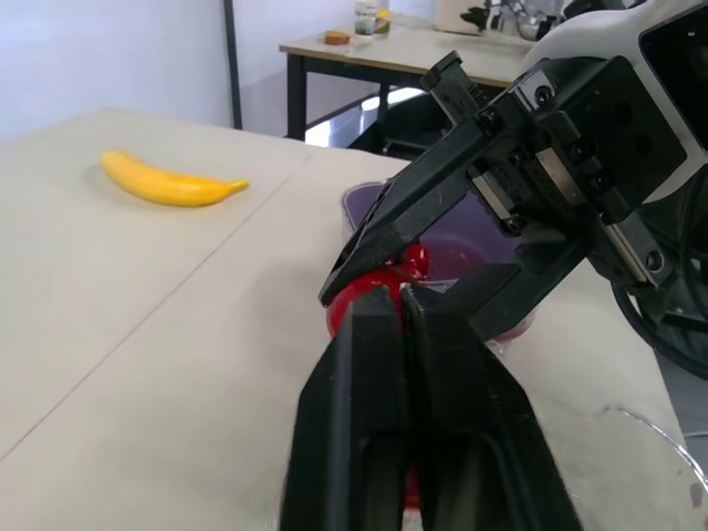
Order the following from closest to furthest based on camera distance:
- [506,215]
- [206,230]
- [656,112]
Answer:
[656,112] → [506,215] → [206,230]

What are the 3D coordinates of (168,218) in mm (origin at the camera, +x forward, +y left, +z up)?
(457, 196, 49)

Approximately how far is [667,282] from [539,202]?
41 mm

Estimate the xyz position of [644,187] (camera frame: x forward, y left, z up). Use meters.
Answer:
(0.116, -0.077, 0.021)

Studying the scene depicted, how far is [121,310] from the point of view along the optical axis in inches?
13.46

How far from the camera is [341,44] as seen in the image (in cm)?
131.8

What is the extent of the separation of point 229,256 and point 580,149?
347 mm

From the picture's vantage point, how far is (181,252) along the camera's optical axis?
16.11 inches

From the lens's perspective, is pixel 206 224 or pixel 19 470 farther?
pixel 206 224

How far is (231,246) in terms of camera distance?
42.4 centimetres

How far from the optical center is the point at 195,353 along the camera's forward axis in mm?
312

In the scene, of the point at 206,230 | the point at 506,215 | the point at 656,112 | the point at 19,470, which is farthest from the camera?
the point at 206,230

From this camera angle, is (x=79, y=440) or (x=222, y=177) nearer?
(x=79, y=440)

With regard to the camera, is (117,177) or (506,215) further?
(117,177)

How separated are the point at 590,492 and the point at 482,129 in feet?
0.778

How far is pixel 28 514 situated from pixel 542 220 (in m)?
0.279

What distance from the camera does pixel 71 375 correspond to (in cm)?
28.9

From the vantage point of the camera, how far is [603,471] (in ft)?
0.861

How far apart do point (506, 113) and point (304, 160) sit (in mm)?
507

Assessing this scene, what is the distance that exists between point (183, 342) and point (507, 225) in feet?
0.845

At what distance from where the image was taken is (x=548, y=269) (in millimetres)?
126

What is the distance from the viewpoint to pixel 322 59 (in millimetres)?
1225

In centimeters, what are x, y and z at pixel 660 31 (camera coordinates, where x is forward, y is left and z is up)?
(10.3, -7.3, 5.6)
